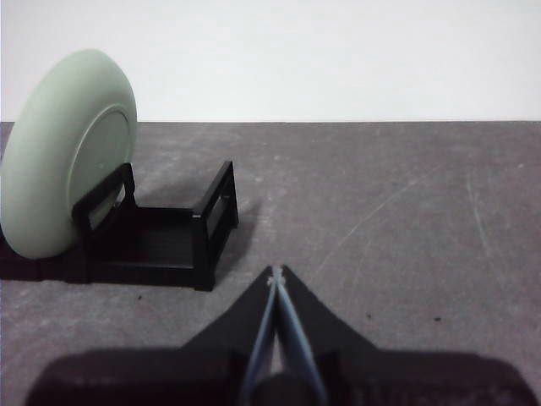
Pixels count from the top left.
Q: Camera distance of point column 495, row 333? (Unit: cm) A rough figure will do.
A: 29
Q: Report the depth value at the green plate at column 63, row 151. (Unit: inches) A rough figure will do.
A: 11
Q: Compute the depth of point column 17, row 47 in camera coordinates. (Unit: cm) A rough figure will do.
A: 78
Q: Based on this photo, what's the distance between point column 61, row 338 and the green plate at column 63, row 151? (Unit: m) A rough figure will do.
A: 0.15
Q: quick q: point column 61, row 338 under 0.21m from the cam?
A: no
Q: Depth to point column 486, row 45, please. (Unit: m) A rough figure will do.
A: 0.69
